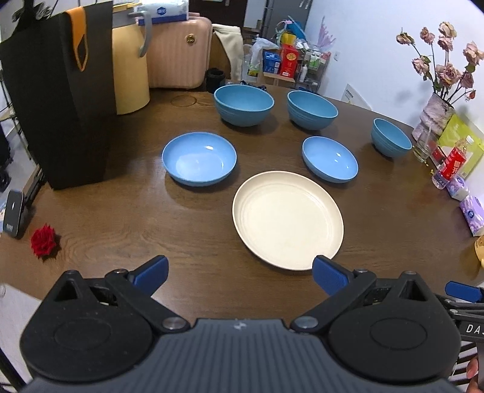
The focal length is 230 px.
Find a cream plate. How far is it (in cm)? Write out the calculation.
Position in the image: (287, 219)
Edges: (233, 200), (342, 241)
Size in pixels = sqrt((342 - 233)^2 + (241 - 200)^2) = 116 px
Actual size: about 20.2 cm
Distance = focal length * actual size / size in pixels = 230 * 20.2 / 116 = 40.1 cm
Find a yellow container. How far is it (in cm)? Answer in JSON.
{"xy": [129, 65], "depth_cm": 44.6}
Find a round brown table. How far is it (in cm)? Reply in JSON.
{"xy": [121, 230], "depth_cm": 34.6}
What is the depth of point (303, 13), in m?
2.164
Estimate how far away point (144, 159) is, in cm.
45.1
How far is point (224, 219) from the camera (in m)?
0.389
